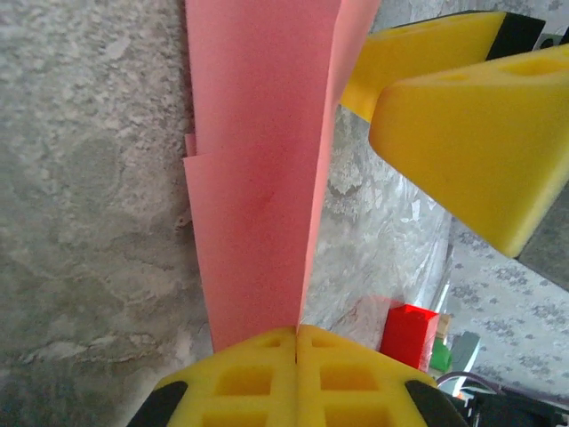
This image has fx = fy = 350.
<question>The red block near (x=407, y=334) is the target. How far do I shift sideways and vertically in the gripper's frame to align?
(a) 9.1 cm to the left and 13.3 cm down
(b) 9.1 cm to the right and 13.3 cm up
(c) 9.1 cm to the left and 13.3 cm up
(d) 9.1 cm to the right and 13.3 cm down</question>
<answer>(d)</answer>
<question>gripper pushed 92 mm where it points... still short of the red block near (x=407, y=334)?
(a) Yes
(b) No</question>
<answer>(a)</answer>
